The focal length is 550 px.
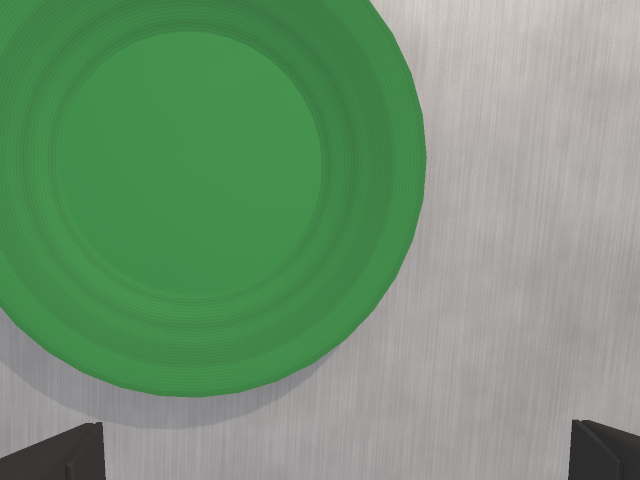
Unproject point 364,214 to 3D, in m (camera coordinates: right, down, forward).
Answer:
(0.022, -0.013, 0.281)

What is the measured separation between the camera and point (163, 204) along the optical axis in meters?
0.281

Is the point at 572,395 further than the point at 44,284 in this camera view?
Yes

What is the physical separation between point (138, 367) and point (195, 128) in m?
0.126

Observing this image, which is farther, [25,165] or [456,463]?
[456,463]

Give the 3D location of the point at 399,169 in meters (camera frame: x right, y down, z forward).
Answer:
(0.039, -0.035, 0.274)

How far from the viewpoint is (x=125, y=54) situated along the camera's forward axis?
10.64 inches

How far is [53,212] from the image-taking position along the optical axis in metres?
0.275

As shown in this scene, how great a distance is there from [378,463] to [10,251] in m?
0.228

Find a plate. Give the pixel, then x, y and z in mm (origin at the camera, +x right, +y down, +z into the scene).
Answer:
(185, 181), at (-70, -30, 280)

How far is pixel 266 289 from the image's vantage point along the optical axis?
0.288 metres

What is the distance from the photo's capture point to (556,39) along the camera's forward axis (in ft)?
0.948

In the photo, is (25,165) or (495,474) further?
(495,474)

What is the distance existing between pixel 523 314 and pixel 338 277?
0.106 metres

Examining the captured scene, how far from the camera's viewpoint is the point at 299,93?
27.9 cm

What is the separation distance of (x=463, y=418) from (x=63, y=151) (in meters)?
0.259

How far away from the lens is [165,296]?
28.6cm

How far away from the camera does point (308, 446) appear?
1.010ft
